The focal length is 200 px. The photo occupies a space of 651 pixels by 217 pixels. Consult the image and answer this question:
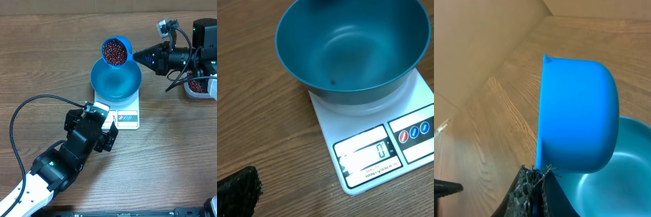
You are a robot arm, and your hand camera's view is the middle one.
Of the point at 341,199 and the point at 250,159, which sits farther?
the point at 250,159

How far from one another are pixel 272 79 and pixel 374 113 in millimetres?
179

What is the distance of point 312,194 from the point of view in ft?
0.774

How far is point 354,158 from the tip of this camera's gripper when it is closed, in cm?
13.5

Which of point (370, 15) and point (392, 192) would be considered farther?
point (370, 15)

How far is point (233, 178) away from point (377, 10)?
261mm

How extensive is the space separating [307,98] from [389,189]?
16.9cm

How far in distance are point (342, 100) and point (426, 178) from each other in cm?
13.4

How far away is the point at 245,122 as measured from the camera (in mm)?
304

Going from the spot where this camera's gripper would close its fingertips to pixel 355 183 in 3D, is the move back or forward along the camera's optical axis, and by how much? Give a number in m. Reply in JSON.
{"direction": "forward", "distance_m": 0.121}

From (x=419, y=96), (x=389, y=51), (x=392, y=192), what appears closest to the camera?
(x=392, y=192)

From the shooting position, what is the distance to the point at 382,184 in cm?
22.1

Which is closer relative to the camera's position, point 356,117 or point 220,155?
point 356,117

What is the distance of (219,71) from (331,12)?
22.1 centimetres

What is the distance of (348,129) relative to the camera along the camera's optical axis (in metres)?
0.241

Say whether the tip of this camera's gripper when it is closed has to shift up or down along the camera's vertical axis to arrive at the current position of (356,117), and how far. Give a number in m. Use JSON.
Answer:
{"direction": "up", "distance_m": 0.023}

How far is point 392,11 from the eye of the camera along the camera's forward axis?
0.805ft

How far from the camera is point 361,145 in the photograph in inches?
9.05

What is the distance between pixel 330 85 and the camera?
262mm

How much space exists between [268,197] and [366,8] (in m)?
0.274

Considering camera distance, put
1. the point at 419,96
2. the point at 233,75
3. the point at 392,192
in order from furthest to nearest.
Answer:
1. the point at 233,75
2. the point at 419,96
3. the point at 392,192

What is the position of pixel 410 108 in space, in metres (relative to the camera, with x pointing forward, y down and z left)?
(0.234, 0.000, -0.107)

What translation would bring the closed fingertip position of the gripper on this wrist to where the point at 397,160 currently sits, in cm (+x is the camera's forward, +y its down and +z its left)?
(12.1, 2.6, -6.9)

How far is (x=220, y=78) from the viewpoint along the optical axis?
1.171 ft

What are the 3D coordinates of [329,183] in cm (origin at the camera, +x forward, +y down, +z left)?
(23.7, 9.0, -0.5)

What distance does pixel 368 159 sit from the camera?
0.729ft

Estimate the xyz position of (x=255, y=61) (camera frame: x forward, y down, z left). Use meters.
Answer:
(0.359, -0.082, 0.119)
